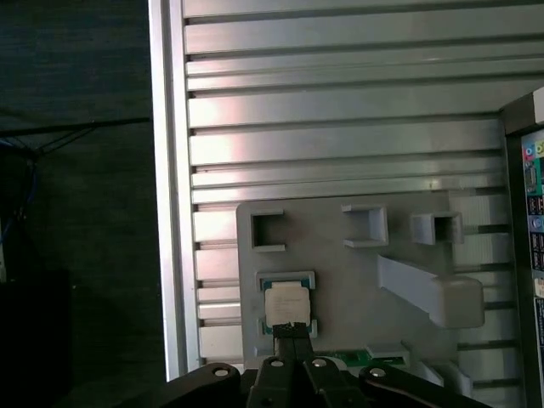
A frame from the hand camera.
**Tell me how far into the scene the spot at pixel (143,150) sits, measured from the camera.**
about 121.2 cm

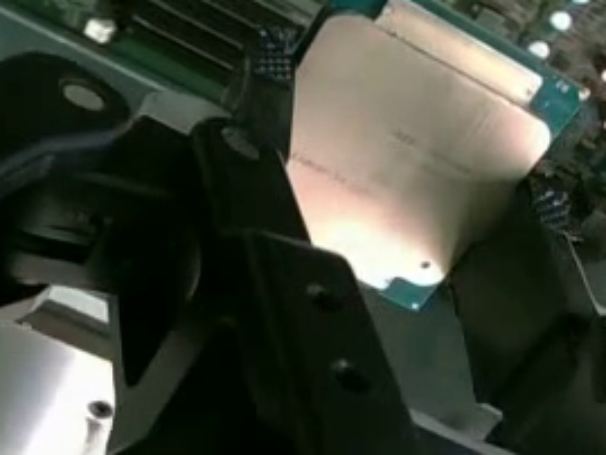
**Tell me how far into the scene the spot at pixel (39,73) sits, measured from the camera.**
about 10.4 cm

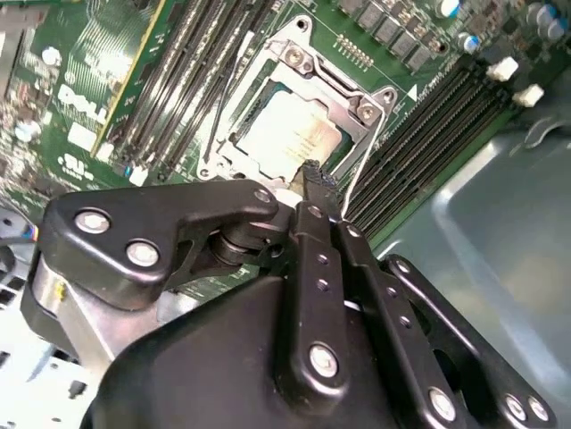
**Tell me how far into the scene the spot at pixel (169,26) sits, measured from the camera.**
about 15.6 cm

